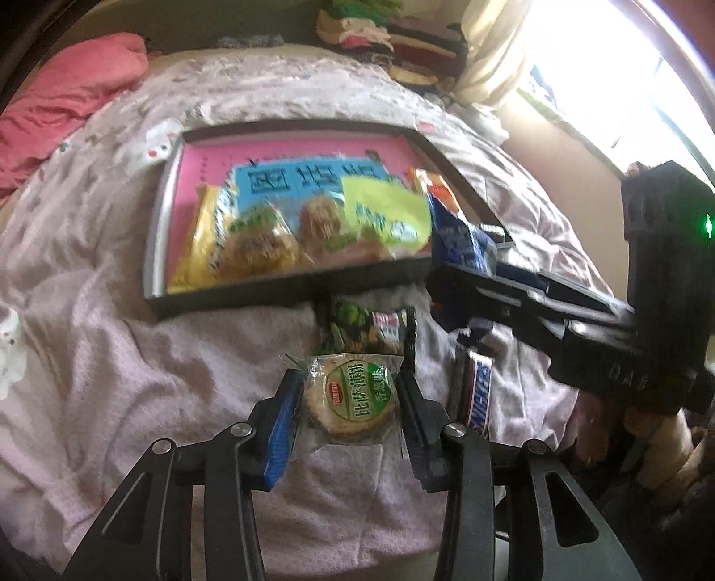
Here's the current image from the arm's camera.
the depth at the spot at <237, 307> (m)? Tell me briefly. It's roughly 0.159 m from the lens.
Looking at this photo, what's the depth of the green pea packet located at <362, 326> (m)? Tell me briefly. The camera is 0.166 m from the green pea packet located at <362, 326>.
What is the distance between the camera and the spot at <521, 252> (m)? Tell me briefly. Maybe 0.283 m.
